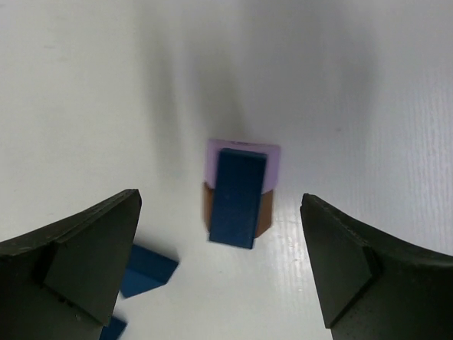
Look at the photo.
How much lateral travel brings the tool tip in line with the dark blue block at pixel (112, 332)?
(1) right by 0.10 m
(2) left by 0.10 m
(2)
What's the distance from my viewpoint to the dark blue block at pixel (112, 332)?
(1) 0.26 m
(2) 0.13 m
(1)
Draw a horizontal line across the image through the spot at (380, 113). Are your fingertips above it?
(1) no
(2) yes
(1)
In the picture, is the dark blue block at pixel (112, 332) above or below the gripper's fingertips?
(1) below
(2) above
(1)
